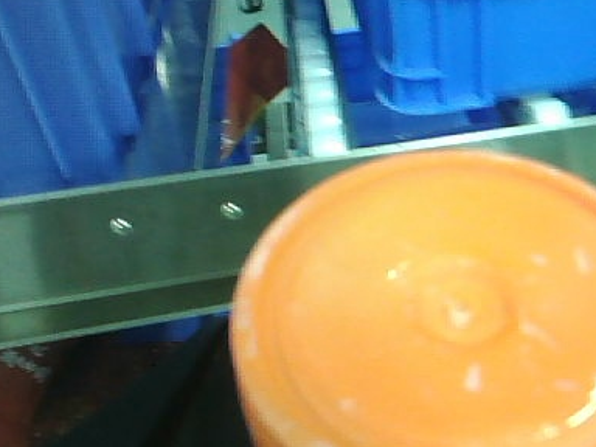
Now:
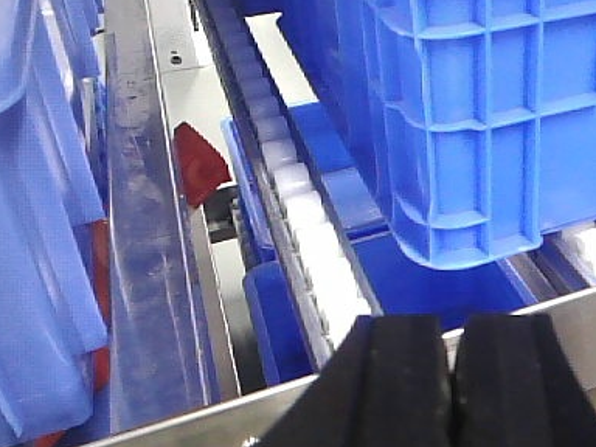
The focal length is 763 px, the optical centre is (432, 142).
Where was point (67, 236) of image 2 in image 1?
[109, 39]
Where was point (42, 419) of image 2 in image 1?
[87, 175]
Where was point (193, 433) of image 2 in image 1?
[184, 192]
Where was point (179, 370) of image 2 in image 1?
[183, 150]
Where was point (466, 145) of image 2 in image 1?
[424, 6]
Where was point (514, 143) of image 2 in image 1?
[467, 10]
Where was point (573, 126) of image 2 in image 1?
[519, 1]
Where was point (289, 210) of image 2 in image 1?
[301, 67]
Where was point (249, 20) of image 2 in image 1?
out of view
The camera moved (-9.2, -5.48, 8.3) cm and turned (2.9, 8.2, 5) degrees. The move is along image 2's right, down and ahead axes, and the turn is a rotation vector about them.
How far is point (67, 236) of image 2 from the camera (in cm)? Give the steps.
Same point in image 1: (109, 39)
Lens distortion: small
With the camera's turn undone = (109, 39) rotated by (-2.9, -8.2, -5) degrees = (-34, 107)
Parallax in y = 107 − 236 = -129 px
Pixels from centre = 107 − 142 = -35 px
Depth = (focal length × move down − pixels from centre × move ahead) / parallax = (763 × (-5.48) − (-35) × 8.3) / (-129) = (-4181.24 − (-290.5)) / (-129) = -3890.74 / (-129) = 30.2 cm
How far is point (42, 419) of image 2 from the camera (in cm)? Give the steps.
Same point in image 1: (87, 175)
Lens distortion: small
With the camera's turn undone = (87, 175) rotated by (-2.9, -8.2, -5) degrees = (-50, 256)
Parallax in y = 256 − 419 = -163 px
Pixels from centre = 256 − 142 = 114 px
Depth = (focal length × move down − pixels from centre × move ahead) / parallax = (763 × (-5.48) − 114 × 8.3) / (-163) = (-4181.24 − 946.2) / (-163) = -5127.44 / (-163) = 31.5 cm
